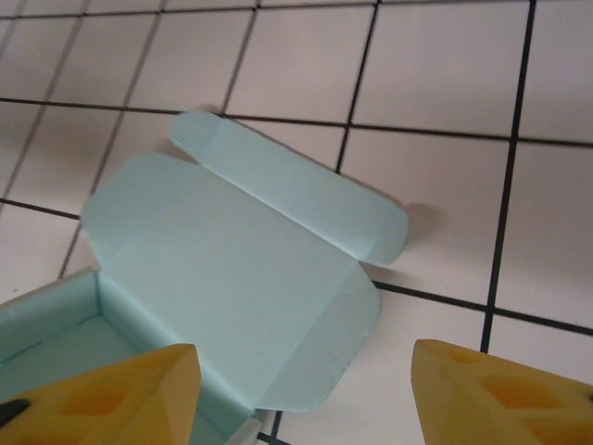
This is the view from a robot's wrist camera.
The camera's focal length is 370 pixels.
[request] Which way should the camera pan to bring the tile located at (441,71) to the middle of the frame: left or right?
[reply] Right
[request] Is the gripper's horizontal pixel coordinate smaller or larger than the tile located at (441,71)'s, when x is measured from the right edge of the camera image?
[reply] Larger
